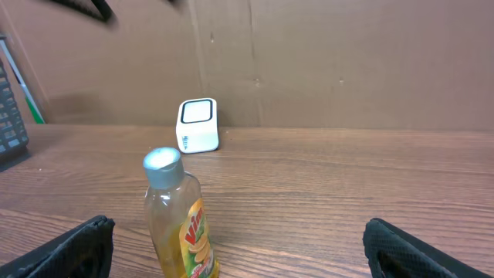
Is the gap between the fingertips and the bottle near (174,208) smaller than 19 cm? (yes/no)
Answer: yes
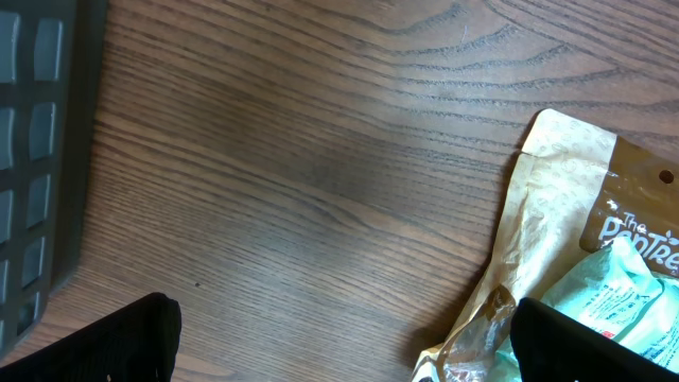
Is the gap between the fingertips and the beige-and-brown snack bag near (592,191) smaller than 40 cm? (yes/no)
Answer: yes
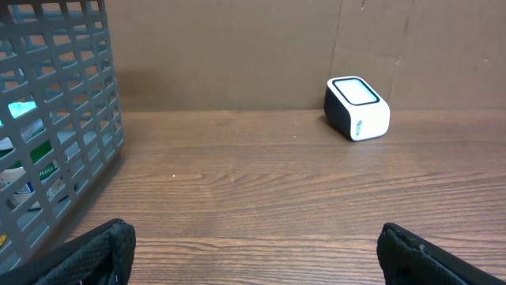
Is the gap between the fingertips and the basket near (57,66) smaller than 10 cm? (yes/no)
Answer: no
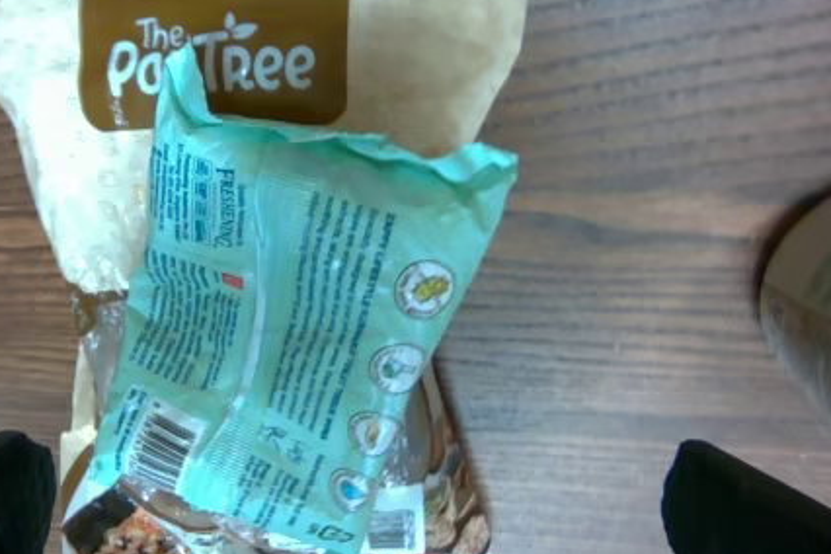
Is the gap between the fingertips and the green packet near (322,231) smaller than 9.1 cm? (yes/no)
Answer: yes
